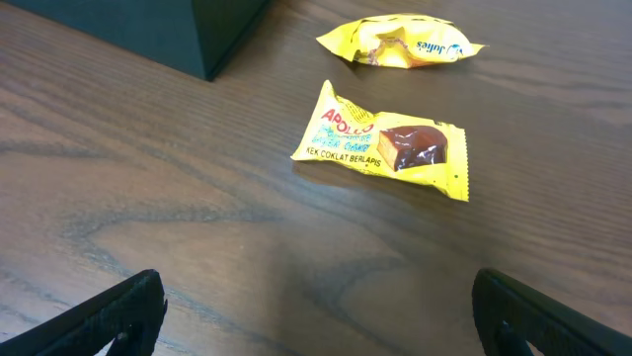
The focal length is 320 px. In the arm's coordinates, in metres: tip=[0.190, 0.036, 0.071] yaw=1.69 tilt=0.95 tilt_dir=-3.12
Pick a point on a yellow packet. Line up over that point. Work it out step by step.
Yellow packet: pixel (402, 147)
Going straight down, the gripper lands at: (291, 321)
Offset right in the image ≈ 0.062 m
Offset up in the image ≈ 0.095 m
Image right, in the arm's axes = (cos(yaw), sin(yaw)) = (cos(1.69), sin(1.69)) = (-0.119, 0.993)
Image up, in the arm's axes = (-sin(yaw), cos(yaw)) = (-0.993, -0.119)
Move = offset right · image right + offset up · image up = 0.062 · (-0.119, 0.993) + 0.095 · (-0.993, -0.119) = (-0.102, 0.050) m
Target = tip + move = (0.190, 0.036) + (-0.102, 0.050) = (0.088, 0.086) m
Length of the move = √((-0.102)² + 0.050²) = 0.114 m
Lined up to begin with (within 0.02 m)? 0.114 ≥ 0.02, so no
